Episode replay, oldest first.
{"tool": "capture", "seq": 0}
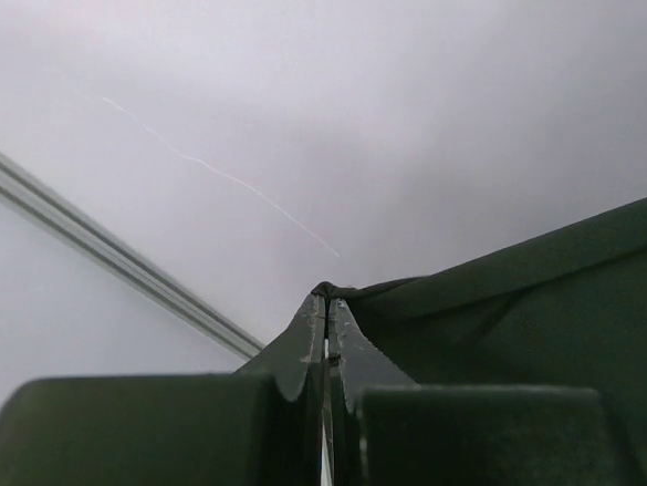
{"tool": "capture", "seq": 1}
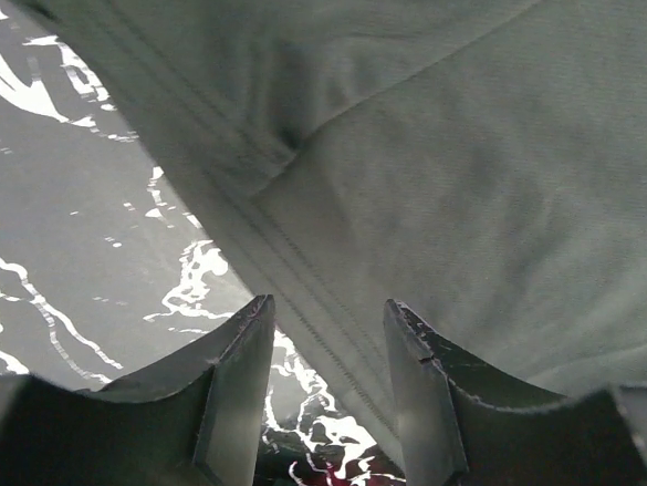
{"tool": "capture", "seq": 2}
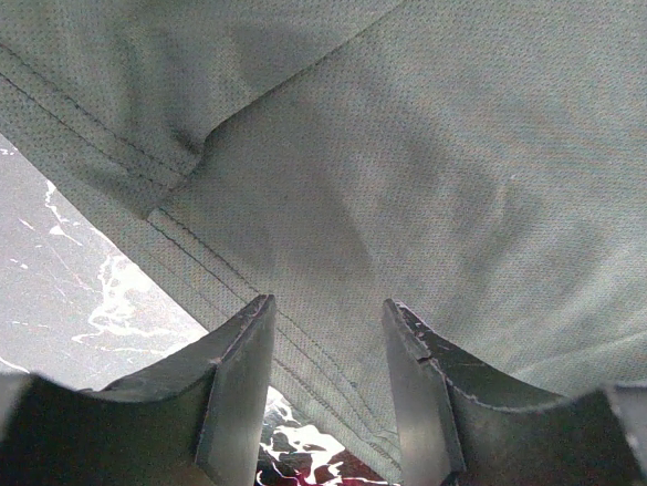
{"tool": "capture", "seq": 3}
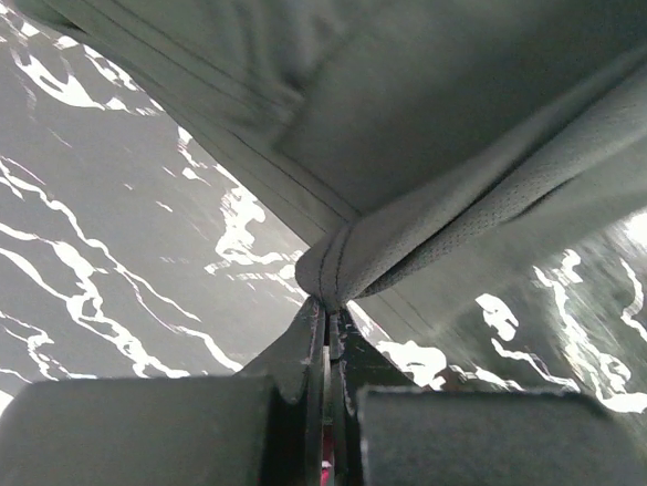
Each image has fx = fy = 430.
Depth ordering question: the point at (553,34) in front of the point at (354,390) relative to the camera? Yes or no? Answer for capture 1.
Yes
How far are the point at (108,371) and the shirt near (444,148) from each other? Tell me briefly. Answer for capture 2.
Straight line: 16.7 cm.
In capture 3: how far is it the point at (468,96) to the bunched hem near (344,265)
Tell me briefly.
Approximately 8.0 cm.
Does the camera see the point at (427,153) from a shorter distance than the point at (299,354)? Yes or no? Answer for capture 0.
No
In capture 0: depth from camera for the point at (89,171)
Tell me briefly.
That's 48.9 cm.
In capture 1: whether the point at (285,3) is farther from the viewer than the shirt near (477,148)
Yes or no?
No
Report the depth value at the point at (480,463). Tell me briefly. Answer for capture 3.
Roughly 3.0 cm.
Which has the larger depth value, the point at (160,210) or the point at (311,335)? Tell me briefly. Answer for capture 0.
It would be the point at (160,210).
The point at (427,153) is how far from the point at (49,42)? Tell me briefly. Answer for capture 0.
~41.7 cm
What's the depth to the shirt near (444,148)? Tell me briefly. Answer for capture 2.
I'd estimate 13.8 cm.
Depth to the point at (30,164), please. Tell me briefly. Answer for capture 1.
Roughly 15.7 cm.
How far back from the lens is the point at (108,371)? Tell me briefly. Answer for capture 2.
That's 19.0 cm.
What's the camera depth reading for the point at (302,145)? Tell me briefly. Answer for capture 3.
Approximately 18.0 cm.
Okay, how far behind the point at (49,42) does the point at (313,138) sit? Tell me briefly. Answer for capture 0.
That's about 11.5 cm.
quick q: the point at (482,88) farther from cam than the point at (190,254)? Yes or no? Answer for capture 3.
No
